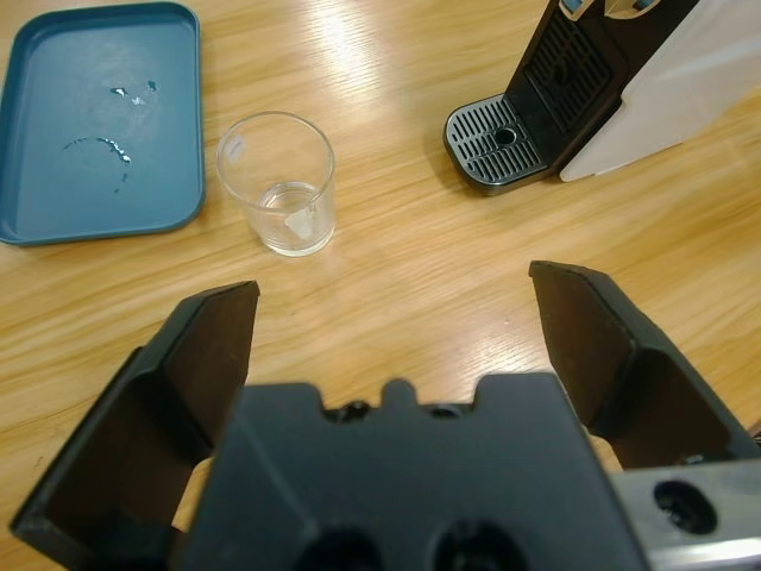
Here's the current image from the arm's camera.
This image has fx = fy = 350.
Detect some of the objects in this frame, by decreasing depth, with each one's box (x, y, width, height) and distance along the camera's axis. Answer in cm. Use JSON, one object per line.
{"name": "clear glass cup", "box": [216, 112, 119, 145], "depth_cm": 30.4}
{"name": "blue tray", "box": [0, 2, 205, 243], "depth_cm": 30.0}
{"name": "black coffee machine", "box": [444, 0, 317, 195], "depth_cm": 24.0}

